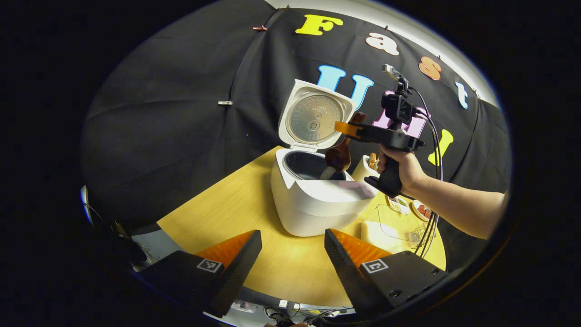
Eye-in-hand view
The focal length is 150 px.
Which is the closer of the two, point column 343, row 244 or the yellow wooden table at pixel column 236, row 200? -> Point column 343, row 244
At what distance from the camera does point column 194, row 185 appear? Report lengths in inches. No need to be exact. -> 32 in
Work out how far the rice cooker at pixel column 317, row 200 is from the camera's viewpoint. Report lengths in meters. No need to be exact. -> 0.26 m
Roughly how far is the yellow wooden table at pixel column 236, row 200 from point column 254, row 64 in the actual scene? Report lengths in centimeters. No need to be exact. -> 92 cm
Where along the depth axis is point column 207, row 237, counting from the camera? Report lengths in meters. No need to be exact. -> 0.26 m
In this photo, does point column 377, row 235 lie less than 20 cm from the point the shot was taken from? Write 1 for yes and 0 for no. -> 0
